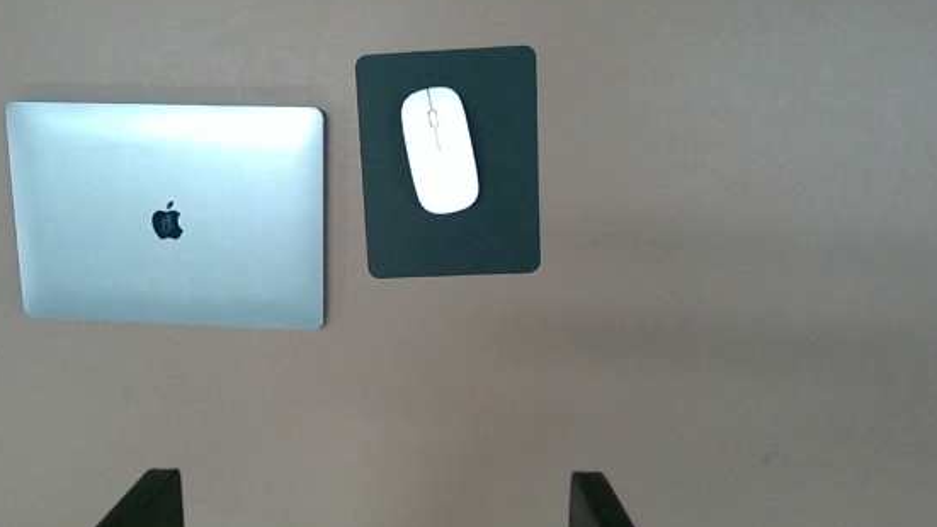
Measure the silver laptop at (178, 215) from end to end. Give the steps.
Actual size ~ 30.3 cm
Edges: (15, 212), (321, 218)
Apparent size = sqrt((321 - 15)**2 + (218 - 212)**2) = 306 px
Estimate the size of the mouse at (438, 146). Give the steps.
Actual size ~ 11.1 cm
Edges: (427, 89), (452, 211)
Apparent size = sqrt((452 - 427)**2 + (211 - 89)**2) = 125 px
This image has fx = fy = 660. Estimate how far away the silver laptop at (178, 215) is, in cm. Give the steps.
Distance = focal length * actual size / apparent size = 660 * 30.3 / 306 = 65.4 cm
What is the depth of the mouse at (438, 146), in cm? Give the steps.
Distance = focal length * actual size / apparent size = 660 * 11.1 / 125 = 58.6 cm
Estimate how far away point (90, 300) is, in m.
0.653
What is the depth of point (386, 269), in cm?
63.6
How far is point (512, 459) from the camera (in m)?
0.666
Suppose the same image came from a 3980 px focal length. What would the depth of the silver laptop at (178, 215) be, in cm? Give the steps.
Distance = focal length * actual size / apparent size = 3980 * 30.3 / 306 = 394.1 cm
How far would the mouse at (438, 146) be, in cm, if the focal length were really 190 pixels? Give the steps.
Distance = focal length * actual size / apparent size = 190 * 11.1 / 125 = 16.9 cm
